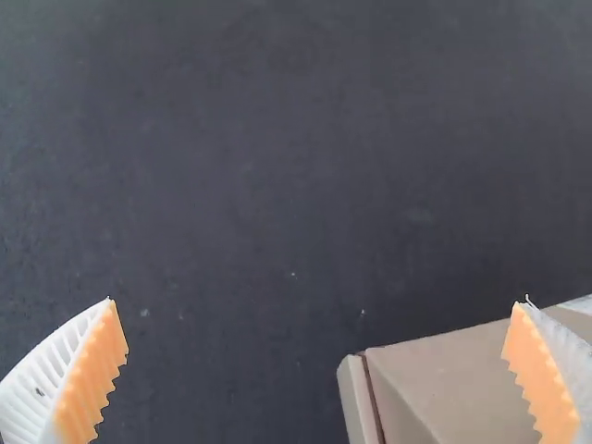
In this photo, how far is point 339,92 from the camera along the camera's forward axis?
0.360 metres

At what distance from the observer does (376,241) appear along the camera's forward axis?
317 mm

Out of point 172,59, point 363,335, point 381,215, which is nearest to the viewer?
point 363,335

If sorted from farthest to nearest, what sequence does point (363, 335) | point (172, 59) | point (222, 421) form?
1. point (172, 59)
2. point (363, 335)
3. point (222, 421)

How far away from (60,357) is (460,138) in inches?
12.35

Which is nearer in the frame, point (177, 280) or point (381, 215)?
point (177, 280)

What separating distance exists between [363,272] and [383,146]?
9.1 cm

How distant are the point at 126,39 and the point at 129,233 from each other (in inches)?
7.17

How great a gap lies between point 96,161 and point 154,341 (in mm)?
138

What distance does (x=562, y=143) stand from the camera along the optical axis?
35.5 cm

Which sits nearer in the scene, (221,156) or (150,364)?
(150,364)

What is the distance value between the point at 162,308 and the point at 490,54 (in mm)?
324

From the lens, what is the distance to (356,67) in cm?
37.1

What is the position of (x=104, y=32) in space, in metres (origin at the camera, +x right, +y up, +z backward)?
(-0.189, 0.175, -0.381)

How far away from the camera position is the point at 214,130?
343mm

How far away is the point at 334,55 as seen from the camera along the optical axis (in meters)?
0.375

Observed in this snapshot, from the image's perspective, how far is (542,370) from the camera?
0.101 meters

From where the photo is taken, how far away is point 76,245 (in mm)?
307

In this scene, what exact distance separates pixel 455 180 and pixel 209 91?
188mm

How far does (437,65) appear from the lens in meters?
0.376

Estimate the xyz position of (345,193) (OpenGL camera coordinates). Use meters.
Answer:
(0.017, 0.024, -0.329)

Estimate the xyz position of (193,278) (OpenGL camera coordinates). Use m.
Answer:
(-0.076, -0.029, -0.303)

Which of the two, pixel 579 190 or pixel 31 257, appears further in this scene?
pixel 579 190
